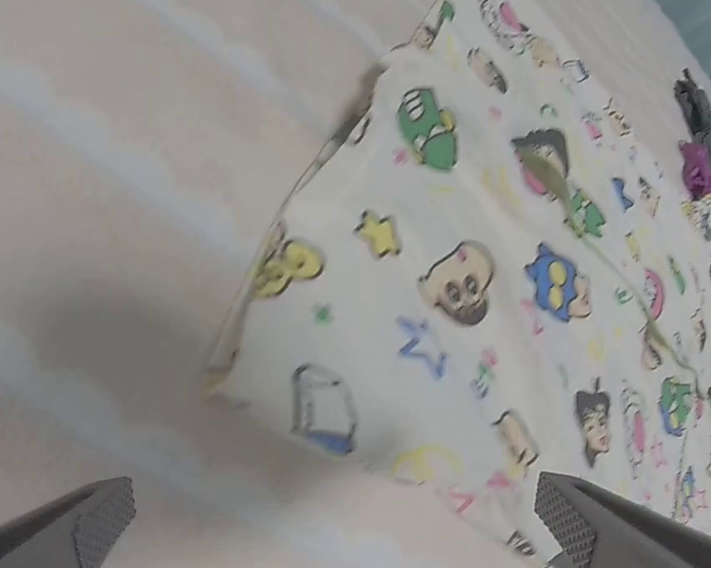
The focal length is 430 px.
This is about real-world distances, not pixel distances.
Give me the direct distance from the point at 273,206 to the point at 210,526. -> About 11.5 centimetres.
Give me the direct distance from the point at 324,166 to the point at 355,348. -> About 7.6 centimetres.
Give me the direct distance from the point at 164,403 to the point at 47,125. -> About 10.5 centimetres.
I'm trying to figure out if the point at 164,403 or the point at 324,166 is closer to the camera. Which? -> The point at 164,403.
